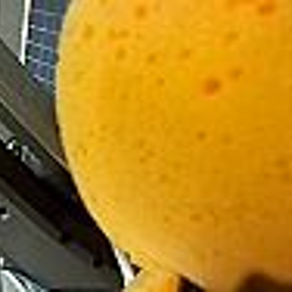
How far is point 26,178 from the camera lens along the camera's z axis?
21.3 cm

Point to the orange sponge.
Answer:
[265, 141]

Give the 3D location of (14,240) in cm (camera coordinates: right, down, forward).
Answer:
(-11.8, 8.5, 25.4)

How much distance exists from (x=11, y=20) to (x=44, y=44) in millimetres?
177

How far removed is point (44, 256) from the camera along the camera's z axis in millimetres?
242

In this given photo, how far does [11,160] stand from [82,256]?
92 millimetres

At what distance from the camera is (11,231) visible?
24.8 cm

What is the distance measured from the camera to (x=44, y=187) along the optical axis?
0.759ft

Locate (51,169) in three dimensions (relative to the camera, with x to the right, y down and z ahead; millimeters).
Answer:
(-75, 19, 223)

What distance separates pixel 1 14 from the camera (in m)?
0.977

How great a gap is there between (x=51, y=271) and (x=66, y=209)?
75 millimetres

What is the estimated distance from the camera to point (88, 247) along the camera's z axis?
0.218 meters

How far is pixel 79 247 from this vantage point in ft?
0.706

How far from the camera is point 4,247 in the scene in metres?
0.269
